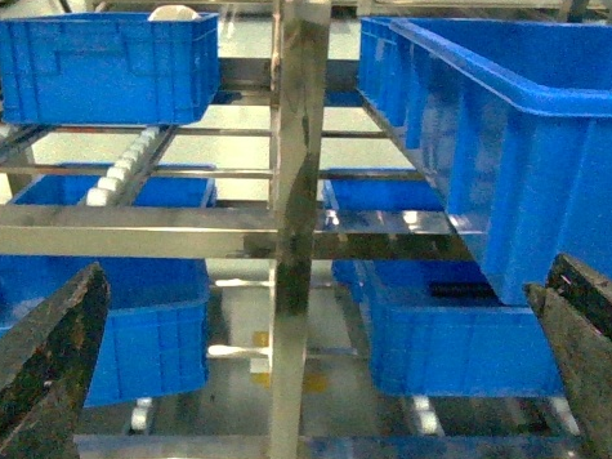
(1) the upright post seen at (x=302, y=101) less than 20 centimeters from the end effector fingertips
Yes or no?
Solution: no
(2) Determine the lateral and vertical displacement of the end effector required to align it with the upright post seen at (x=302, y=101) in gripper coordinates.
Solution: 1.1 centimeters right / 10.8 centimeters down
